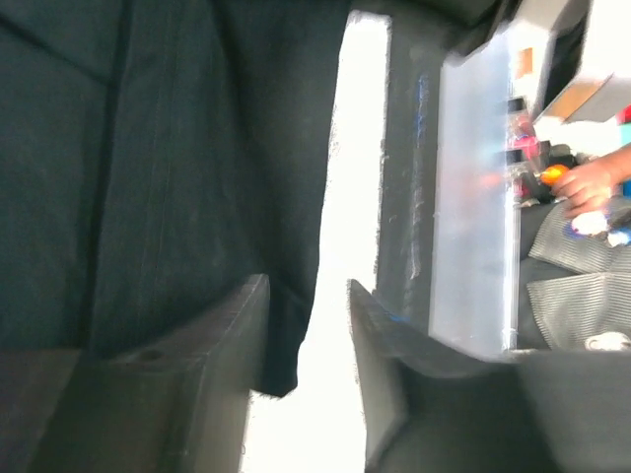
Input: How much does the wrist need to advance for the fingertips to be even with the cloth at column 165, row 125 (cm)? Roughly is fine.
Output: 5 cm.
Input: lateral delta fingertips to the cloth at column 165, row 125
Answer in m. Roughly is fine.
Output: 0.06 m left.
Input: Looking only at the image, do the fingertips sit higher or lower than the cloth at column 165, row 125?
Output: Lower.
